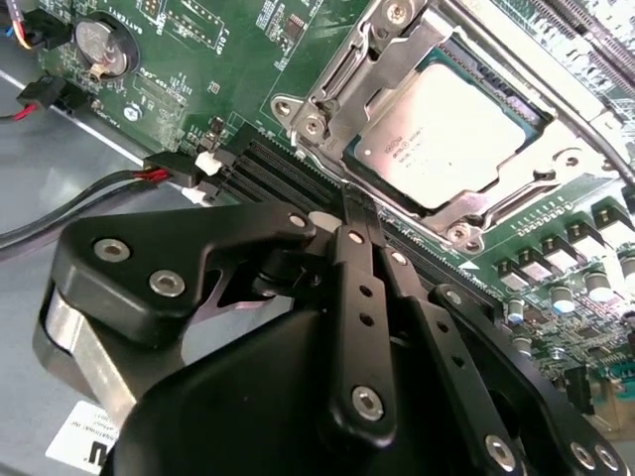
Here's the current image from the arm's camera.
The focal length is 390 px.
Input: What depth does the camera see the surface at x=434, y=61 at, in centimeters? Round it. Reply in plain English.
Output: Looking through the camera, the surface at x=434, y=61 is about 11 centimeters away.
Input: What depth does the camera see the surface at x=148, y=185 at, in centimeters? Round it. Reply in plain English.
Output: Looking through the camera, the surface at x=148, y=185 is about 15 centimeters away.
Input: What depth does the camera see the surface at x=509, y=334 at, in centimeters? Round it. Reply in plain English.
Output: Looking through the camera, the surface at x=509, y=334 is about 19 centimeters away.
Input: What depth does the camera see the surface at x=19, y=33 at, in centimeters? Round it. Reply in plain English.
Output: Looking through the camera, the surface at x=19, y=33 is about 13 centimeters away.
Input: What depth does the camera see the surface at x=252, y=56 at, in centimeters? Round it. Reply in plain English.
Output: Looking through the camera, the surface at x=252, y=56 is about 13 centimeters away.
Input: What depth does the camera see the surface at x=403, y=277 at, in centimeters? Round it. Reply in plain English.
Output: Looking through the camera, the surface at x=403, y=277 is about 12 centimeters away.
